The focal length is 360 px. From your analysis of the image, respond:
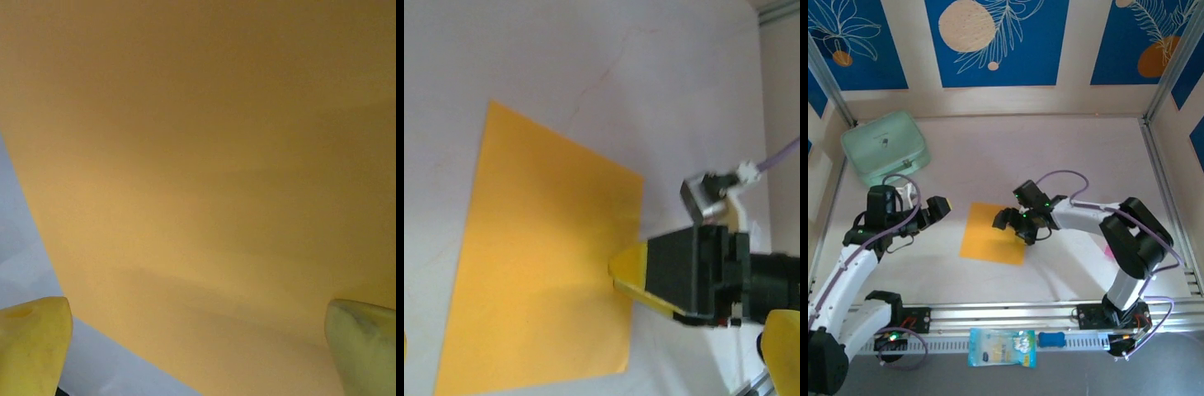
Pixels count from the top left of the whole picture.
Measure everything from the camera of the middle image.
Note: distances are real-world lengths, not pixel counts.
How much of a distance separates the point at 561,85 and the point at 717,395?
453mm

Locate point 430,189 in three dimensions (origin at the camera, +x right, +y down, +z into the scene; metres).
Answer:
(-0.105, -0.005, 0.214)

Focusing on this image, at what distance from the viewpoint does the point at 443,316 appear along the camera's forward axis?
8.44 inches

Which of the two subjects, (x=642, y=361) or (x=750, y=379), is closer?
(x=642, y=361)

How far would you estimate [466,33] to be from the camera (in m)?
0.239

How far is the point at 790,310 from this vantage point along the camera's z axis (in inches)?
3.57

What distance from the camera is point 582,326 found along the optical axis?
309mm

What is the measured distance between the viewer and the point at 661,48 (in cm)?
44.9

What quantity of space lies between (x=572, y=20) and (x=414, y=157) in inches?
7.89

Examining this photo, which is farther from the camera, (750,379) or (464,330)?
(750,379)

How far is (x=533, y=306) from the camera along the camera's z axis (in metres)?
0.269

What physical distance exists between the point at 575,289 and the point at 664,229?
156 millimetres

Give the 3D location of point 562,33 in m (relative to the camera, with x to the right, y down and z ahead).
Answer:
(-0.034, -0.145, 0.313)

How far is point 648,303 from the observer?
1.115 feet

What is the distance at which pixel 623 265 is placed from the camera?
10.64 inches

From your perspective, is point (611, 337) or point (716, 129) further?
point (716, 129)

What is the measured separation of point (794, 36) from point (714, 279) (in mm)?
758

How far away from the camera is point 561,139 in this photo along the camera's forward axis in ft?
0.994

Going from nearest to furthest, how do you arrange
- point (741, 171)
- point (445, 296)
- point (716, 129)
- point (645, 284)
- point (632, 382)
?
point (445, 296)
point (645, 284)
point (741, 171)
point (632, 382)
point (716, 129)

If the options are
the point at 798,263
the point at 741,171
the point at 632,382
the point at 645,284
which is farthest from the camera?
the point at 632,382

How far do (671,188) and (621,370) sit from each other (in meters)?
0.211

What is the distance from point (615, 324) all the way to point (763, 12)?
0.791 m

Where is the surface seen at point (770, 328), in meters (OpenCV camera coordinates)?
(0.043, 0.033, 0.094)
